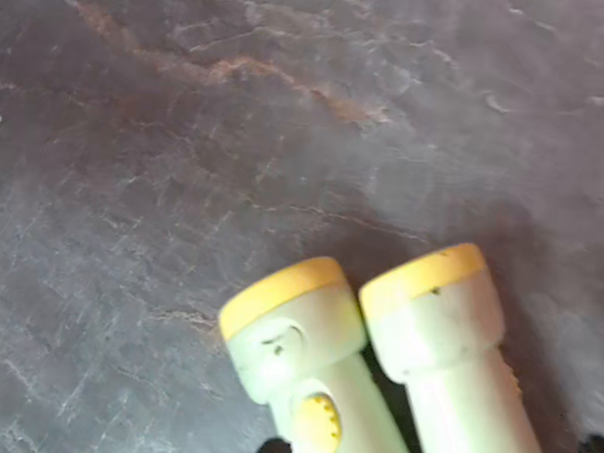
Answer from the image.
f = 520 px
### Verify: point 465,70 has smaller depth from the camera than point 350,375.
nope

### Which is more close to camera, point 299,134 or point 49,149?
point 299,134

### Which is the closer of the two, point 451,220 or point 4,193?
point 451,220

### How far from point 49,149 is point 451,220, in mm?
approximately 189 mm

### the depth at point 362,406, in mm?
approximately 172 mm

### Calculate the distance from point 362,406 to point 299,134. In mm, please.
approximately 113 mm

